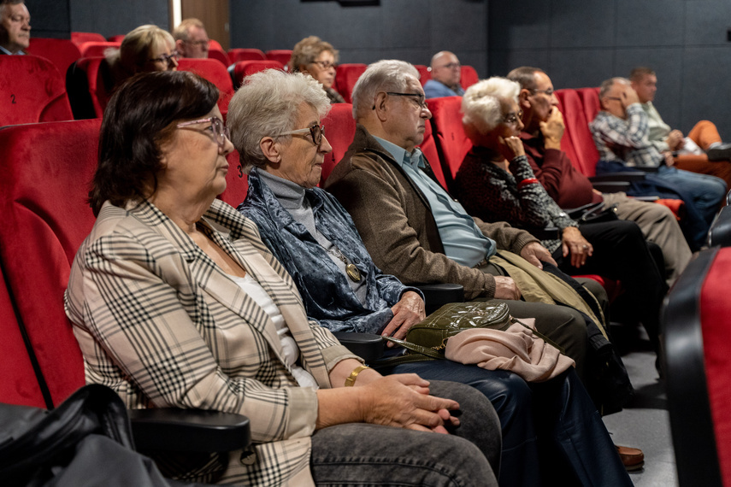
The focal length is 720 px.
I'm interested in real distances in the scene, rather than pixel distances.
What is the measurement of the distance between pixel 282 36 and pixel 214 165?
8248 mm

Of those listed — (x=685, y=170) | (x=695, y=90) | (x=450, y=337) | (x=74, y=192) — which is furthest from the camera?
(x=695, y=90)

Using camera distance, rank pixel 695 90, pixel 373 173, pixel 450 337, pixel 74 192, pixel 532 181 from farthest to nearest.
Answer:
pixel 695 90
pixel 532 181
pixel 373 173
pixel 450 337
pixel 74 192

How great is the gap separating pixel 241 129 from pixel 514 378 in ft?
2.91

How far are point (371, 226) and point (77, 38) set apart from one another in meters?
5.69

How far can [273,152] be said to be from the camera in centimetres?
177

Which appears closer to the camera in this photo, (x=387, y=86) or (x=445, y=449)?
(x=445, y=449)

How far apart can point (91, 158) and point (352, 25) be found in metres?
7.87

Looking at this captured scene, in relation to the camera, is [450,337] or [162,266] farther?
[450,337]

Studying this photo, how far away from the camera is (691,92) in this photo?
7602 millimetres

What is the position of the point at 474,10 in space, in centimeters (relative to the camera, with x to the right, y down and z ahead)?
(126, -269, 835)

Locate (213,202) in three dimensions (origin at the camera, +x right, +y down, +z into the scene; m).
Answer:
(-0.31, -0.08, 1.46)

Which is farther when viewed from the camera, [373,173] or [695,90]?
[695,90]

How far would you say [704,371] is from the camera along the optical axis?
706 millimetres

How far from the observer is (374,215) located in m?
2.08

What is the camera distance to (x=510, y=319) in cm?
179

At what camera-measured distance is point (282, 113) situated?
1.77m

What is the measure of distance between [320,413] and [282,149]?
757 mm

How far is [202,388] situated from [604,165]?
3851 mm

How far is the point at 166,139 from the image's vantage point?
4.09ft

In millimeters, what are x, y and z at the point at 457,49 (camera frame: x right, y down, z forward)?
(1083, -2282, 8477)

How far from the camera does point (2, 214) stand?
126 cm

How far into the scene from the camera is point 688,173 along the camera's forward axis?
176 inches
